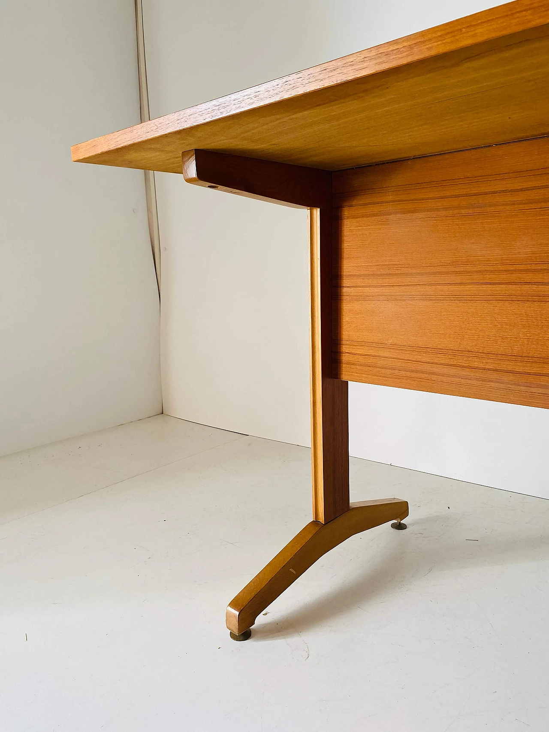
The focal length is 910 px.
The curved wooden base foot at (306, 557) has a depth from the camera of 157.2 cm.
